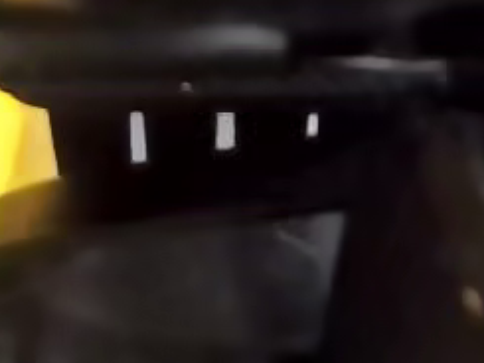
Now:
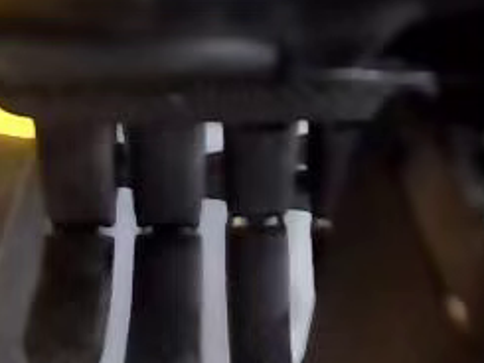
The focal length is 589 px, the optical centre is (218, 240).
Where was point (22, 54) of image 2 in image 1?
on the gripper
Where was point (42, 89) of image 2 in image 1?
on the gripper
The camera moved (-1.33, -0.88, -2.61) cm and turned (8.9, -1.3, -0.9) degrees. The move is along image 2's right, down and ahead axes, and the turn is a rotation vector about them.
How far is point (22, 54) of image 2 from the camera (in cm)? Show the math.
Match in image 1: it moves with the camera, so can't triangulate
Depth by eye: about 5.0 cm
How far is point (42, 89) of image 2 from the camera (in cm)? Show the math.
Match in image 1: it moves with the camera, so can't triangulate
Depth by eye: about 5.8 cm
